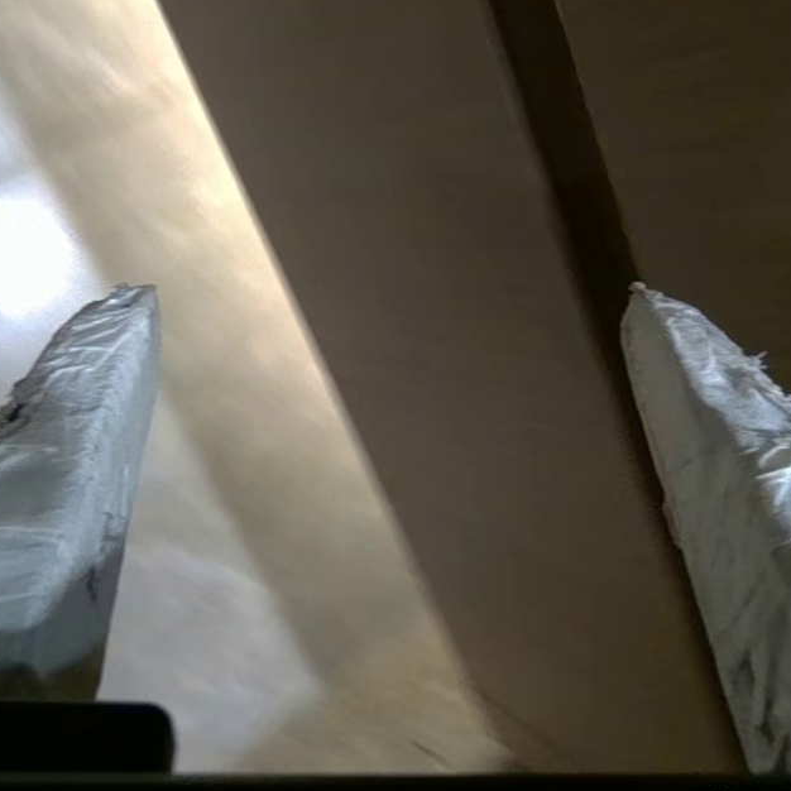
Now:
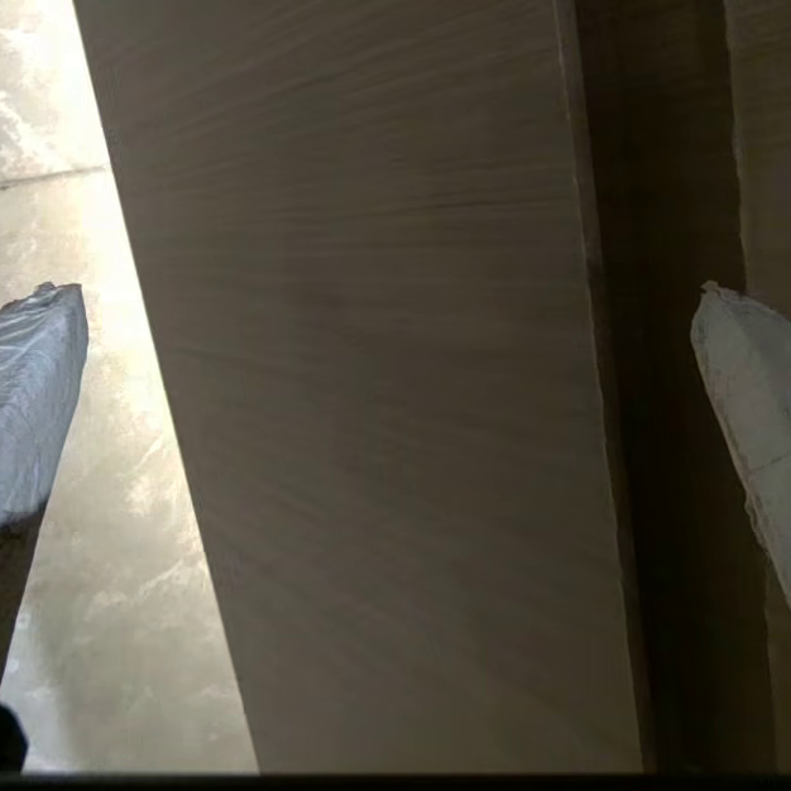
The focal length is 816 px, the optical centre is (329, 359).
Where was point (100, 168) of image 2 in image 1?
[184, 99]
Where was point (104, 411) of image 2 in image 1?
[225, 298]
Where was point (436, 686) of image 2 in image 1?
[488, 392]
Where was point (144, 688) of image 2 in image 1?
[298, 515]
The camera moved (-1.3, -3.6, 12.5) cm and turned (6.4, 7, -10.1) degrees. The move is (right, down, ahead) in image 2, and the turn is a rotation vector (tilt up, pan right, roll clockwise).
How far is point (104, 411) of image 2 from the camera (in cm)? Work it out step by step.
Same point in image 1: (225, 298)
Lens distortion: small
With the camera's turn undone = (225, 298) rotated by (-6.4, -7, 10.1) degrees = (127, 362)
Parallax in y = 362 - 411 = -49 px
Pixels from centre = 362 - 359 = 3 px
Depth = (focal length * move down - pixels from centre * move ahead) / parallax = (816 * (-3.6) - 3 * 12.5) / (-49) = (-2937.6 - 37.5) / (-49) = -2975.1 / (-49) = 60.7 cm
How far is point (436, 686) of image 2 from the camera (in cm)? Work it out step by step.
Same point in image 1: (488, 392)
Lens distortion: small
With the camera's turn undone = (488, 392) rotated by (-6.4, -7, 10.1) degrees = (372, 501)
Parallax in y = 501 - 686 = -185 px
Pixels from centre = 501 - 359 = 142 px
Depth = (focal length * move down - pixels from centre * move ahead) / parallax = (816 * (-3.6) - 142 * 12.5) / (-185) = (-2937.6 - 1775) / (-185) = -4712.6 / (-185) = 25.5 cm
